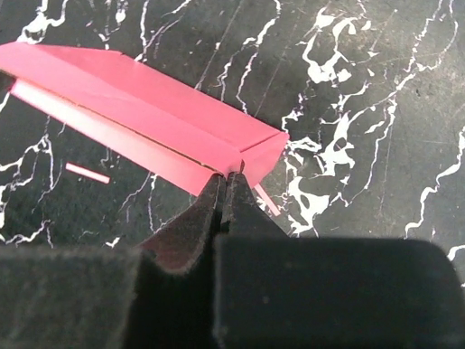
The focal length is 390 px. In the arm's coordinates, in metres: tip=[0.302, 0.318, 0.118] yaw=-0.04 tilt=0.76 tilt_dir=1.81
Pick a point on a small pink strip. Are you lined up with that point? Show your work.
Small pink strip: at (75, 168)
Going straight down, the gripper lands at: (249, 162)
Gap right in the image ≈ -0.146 m
Gap up in the image ≈ -0.026 m
Image right, in the arm's axes = (cos(yaw), sin(yaw)) = (cos(-0.04), sin(-0.04)) = (0.999, -0.040)
Image up, in the arm's axes = (-sin(yaw), cos(yaw)) = (0.040, 0.999)
Move = gap right × image right + gap up × image up = -0.146 × (0.999, -0.040) + (-0.026) × (0.040, 0.999) = (-0.147, -0.020) m
Target = tip + move = (0.302, 0.318) + (-0.147, -0.020) = (0.155, 0.298) m
Distance to move = √((-0.147)² + (-0.020)²) = 0.148 m
Lined up (within 0.02 m)? 0.148 ≥ 0.02, so no
